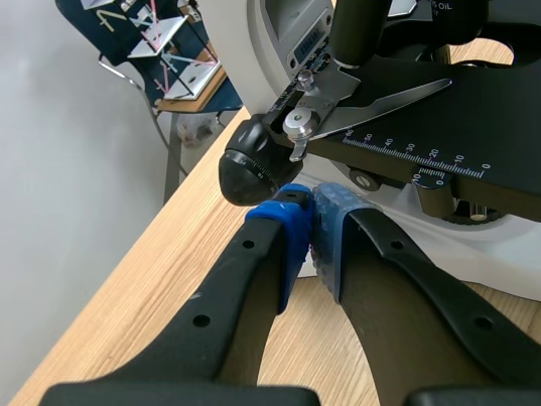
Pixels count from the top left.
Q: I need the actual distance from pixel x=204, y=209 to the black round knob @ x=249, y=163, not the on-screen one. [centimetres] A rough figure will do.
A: They're about 22 centimetres apart.
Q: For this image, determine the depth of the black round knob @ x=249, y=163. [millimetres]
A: Looks like 258 millimetres.
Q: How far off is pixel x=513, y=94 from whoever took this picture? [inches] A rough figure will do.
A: Looks like 6 inches.
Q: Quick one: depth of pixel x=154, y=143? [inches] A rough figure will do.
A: 59 inches, roughly.
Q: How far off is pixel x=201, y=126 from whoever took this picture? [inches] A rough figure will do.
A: Close to 62 inches.
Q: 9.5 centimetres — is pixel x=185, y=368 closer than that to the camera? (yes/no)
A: yes
